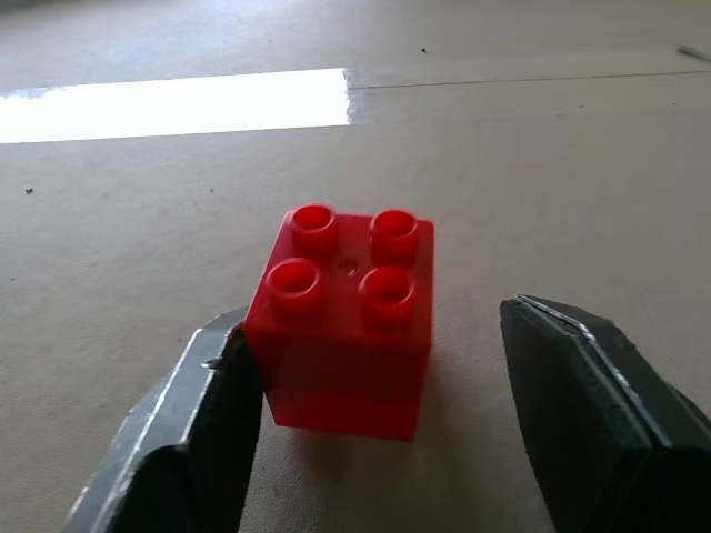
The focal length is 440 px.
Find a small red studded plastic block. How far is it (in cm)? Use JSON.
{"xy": [339, 319], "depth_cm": 7.6}
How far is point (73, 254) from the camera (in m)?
0.143
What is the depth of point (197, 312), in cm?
12.2
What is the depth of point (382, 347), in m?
0.074
